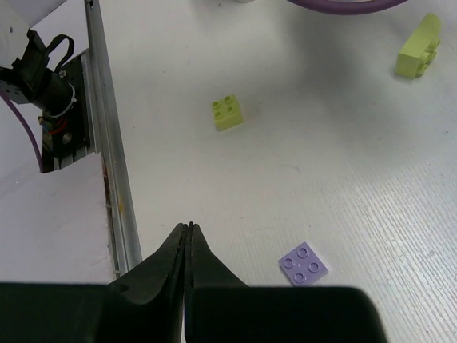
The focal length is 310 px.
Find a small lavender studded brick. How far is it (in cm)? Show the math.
Pixel: (301, 265)
Edge pixels: (288, 277), (317, 256)
Span in pixels = sqrt((317 - 288)**2 + (277 - 256)**2) = 36 px
Actual span ~ 3.2 cm
Depth = focal length * actual span / span in pixels = 310 * 3.2 / 36 = 27.6 cm
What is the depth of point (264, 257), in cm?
32.0
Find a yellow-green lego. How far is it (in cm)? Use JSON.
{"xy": [419, 52], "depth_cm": 28.6}
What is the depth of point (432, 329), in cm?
24.5
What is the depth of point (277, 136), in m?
0.357
